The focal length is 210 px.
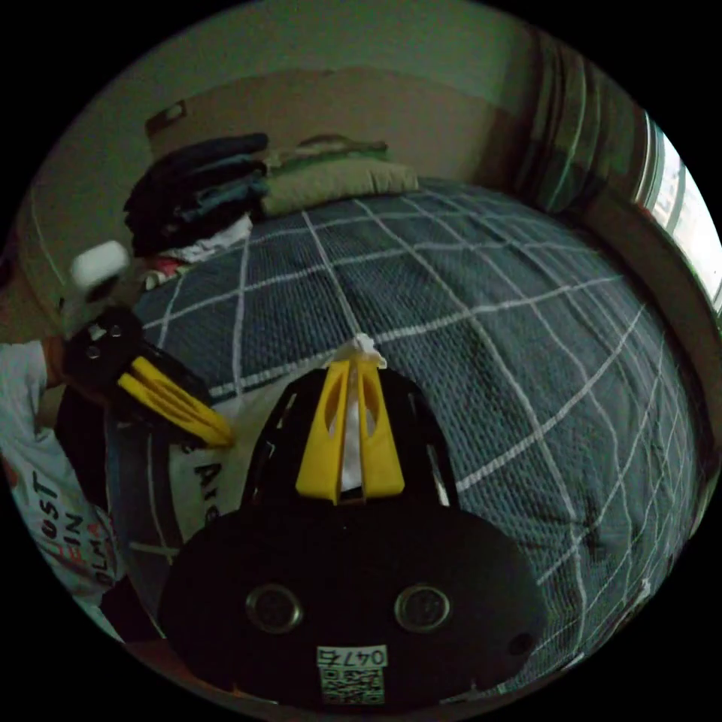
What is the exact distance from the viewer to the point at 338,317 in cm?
35.6

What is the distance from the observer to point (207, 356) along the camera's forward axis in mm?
314

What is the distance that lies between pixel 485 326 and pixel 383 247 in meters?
0.313

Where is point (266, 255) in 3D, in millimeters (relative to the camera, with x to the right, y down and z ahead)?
(-249, -291, 473)

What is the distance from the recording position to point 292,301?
380mm

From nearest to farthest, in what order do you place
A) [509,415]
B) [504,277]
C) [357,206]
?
[509,415]
[504,277]
[357,206]

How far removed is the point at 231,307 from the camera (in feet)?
1.231

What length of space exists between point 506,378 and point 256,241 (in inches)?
27.99

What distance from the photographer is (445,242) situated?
0.503m

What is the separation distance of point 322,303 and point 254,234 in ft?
1.451

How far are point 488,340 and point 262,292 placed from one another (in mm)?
445

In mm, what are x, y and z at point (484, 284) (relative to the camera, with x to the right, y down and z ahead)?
(274, -184, 405)

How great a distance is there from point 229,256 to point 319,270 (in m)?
0.305

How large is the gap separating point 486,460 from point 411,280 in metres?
0.352

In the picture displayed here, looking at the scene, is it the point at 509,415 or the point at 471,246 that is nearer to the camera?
the point at 509,415

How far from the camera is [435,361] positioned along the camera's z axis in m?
0.311

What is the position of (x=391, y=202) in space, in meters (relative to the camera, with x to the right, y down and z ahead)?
(0.114, -0.638, 0.671)

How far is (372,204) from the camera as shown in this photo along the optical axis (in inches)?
25.71

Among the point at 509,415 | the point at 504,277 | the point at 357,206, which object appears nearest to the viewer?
the point at 509,415

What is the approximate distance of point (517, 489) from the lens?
0.214 meters

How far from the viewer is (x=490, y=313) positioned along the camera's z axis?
1.177 ft

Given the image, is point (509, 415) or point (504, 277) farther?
point (504, 277)
